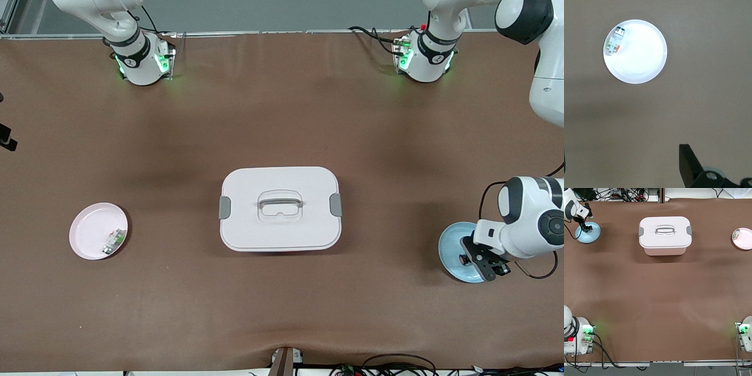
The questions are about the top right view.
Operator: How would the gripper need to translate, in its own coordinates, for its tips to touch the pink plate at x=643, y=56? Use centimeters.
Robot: 4.1cm right; 7.4cm up; 42.6cm forward
